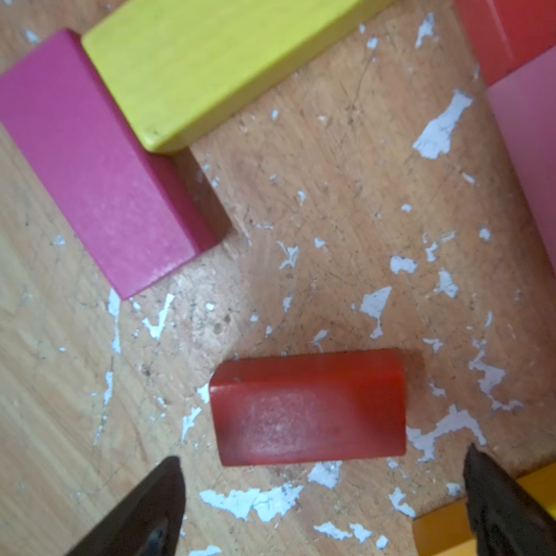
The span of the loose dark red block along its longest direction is 6 centimeters.
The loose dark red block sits 10 centimeters from the camera.
